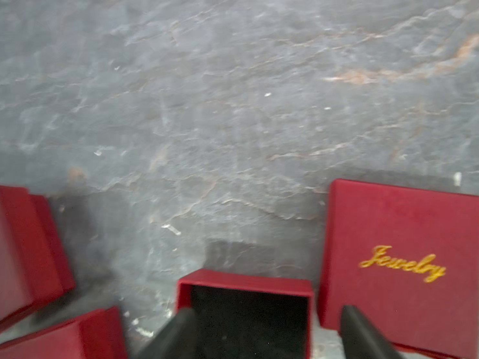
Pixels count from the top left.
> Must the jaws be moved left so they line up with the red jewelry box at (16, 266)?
yep
